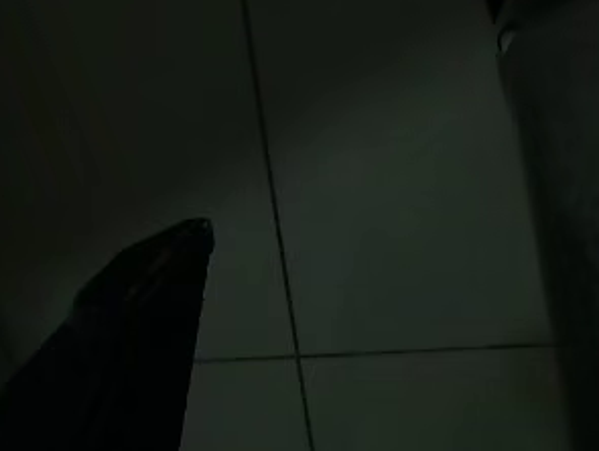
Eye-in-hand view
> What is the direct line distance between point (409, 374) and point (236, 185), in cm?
Roughly 21.4 cm
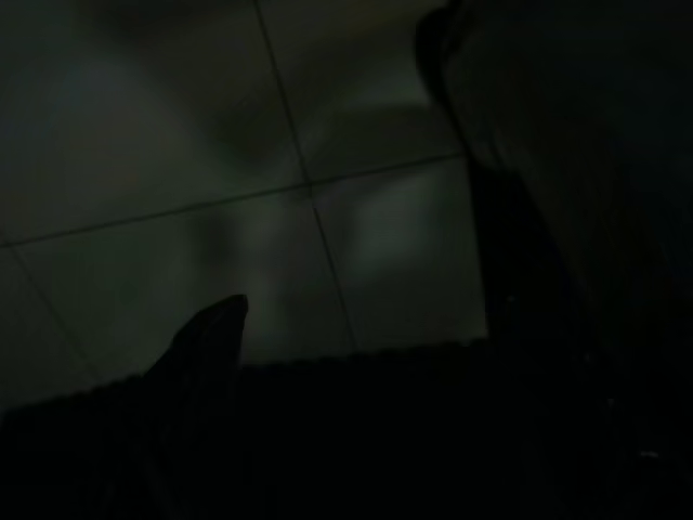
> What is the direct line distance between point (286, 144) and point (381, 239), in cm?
Roughly 17.3 cm
